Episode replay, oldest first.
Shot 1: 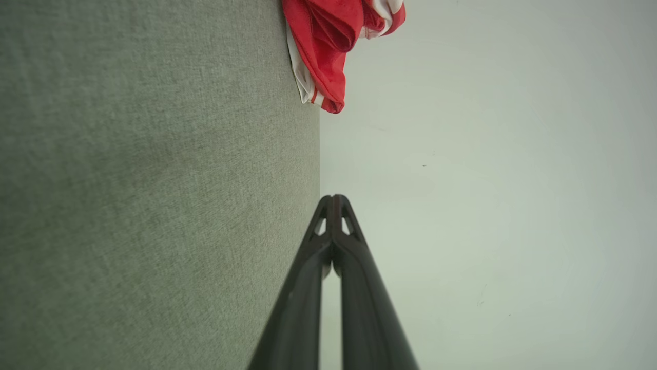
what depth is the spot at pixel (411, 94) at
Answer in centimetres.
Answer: 45.9
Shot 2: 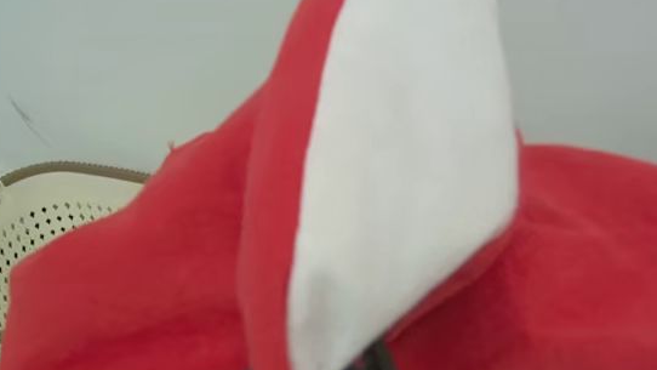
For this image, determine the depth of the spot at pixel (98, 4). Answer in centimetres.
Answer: 52.4
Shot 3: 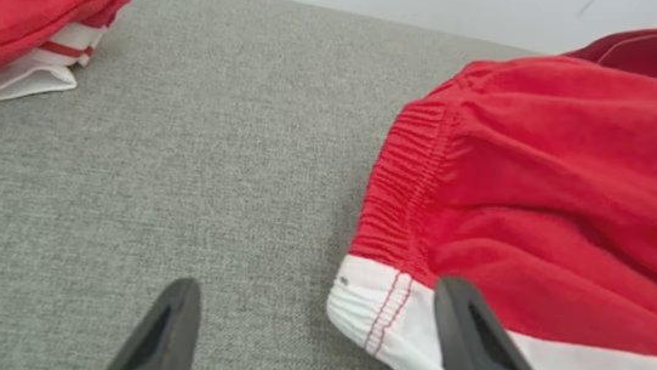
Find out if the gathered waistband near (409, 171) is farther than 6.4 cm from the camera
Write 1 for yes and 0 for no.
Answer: 1
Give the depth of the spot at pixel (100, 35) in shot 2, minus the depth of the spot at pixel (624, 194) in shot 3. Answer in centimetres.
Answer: 37.9
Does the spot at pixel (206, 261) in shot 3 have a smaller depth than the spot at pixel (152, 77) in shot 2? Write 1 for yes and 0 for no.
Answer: 1
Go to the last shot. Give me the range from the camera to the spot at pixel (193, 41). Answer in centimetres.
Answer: 26.9
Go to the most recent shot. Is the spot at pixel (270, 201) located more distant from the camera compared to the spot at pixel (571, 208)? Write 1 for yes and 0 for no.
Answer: 1
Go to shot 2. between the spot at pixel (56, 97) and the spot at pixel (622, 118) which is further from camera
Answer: spot at pixel (56, 97)
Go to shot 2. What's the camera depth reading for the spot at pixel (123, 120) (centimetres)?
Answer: 58.4
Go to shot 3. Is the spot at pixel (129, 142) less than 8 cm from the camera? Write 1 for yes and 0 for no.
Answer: 0
